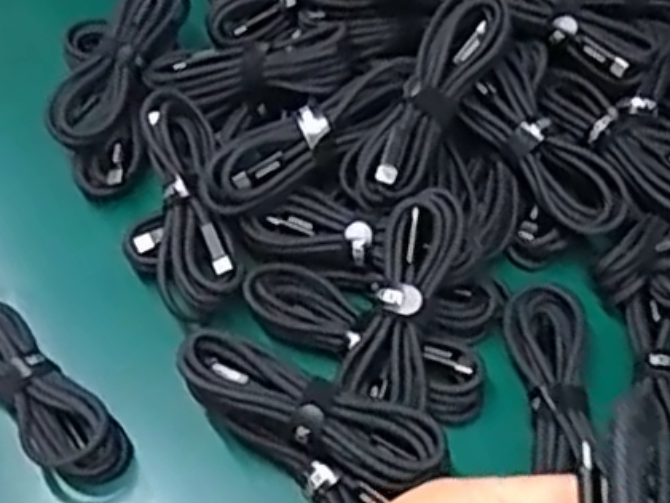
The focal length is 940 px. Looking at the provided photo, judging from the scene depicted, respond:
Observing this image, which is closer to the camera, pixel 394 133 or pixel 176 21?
pixel 394 133

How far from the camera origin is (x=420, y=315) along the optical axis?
39.5 cm

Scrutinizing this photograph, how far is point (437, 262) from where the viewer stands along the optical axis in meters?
0.396

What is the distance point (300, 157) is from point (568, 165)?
0.124 metres

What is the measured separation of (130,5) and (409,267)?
22.3cm

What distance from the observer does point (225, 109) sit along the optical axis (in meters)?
0.484

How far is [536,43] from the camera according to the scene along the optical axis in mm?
457

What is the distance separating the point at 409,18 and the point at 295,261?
140mm

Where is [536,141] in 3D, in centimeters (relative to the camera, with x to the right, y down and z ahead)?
(9.3, -5.1, 42.8)

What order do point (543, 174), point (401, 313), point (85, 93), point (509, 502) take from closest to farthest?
point (509, 502) → point (401, 313) → point (543, 174) → point (85, 93)

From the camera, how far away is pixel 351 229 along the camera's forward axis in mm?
421

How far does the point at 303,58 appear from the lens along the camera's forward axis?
461mm

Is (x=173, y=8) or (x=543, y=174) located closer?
(x=543, y=174)

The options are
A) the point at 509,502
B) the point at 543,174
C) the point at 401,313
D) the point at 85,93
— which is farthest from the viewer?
the point at 85,93

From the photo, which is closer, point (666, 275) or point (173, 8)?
point (666, 275)

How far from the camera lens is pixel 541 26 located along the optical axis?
17.77 inches

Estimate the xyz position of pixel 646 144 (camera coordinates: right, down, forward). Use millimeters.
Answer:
(147, -50, 435)

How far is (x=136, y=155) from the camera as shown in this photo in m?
0.480

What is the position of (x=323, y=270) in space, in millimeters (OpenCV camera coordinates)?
(-5, 9, 436)

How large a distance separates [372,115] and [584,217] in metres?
0.109

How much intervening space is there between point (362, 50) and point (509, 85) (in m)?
0.080

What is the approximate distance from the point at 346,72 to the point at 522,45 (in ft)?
0.287

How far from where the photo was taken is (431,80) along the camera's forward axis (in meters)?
0.423
